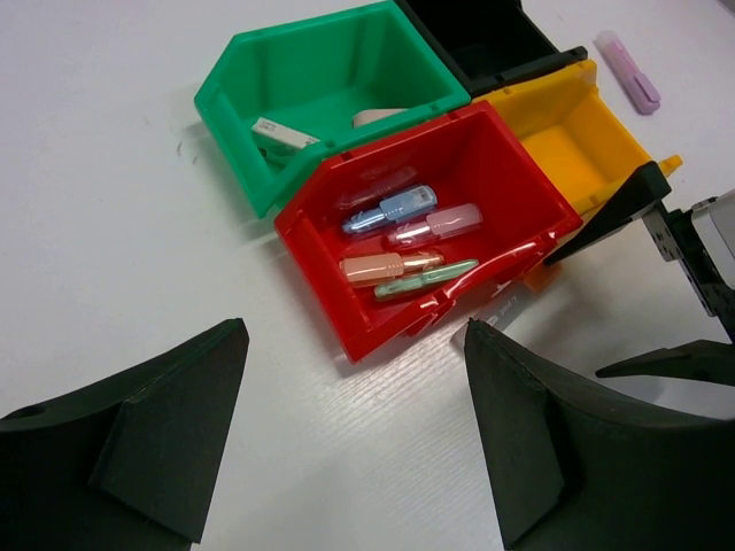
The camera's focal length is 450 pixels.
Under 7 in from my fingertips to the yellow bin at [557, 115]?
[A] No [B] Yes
[A]

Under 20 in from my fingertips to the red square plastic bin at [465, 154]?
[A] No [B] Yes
[B]

